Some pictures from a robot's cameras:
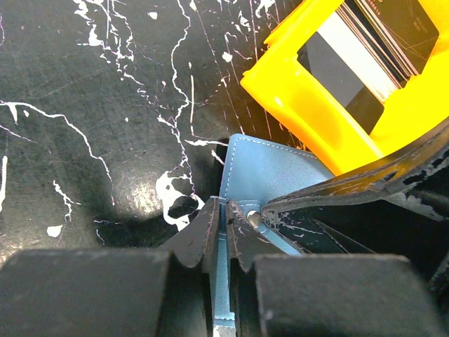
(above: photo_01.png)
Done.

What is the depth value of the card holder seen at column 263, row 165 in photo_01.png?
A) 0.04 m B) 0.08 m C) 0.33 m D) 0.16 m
D) 0.16 m
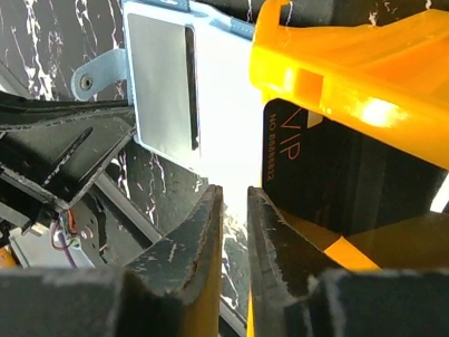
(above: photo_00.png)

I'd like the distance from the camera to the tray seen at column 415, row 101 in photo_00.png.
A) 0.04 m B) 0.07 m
B) 0.07 m
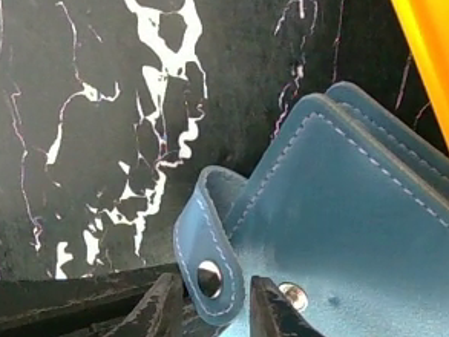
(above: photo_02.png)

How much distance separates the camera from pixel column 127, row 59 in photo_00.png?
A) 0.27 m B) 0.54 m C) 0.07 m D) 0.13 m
A) 0.27 m
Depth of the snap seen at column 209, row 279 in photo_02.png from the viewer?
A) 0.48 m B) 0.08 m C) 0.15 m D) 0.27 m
C) 0.15 m
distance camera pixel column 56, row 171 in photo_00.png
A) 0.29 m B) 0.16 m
A) 0.29 m
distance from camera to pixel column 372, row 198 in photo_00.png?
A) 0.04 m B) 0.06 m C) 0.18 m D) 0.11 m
C) 0.18 m
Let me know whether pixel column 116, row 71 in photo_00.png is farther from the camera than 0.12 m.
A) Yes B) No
A) Yes
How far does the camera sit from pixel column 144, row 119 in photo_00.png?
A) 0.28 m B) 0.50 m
A) 0.28 m
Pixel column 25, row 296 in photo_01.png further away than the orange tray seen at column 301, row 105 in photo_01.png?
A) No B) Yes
A) No
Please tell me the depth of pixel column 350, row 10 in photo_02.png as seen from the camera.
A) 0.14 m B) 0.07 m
A) 0.14 m
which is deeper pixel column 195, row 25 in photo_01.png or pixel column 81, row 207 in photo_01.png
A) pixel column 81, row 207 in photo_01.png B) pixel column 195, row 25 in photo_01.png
B) pixel column 195, row 25 in photo_01.png
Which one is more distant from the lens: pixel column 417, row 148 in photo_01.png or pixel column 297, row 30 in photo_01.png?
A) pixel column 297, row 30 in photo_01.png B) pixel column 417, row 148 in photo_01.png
A) pixel column 297, row 30 in photo_01.png
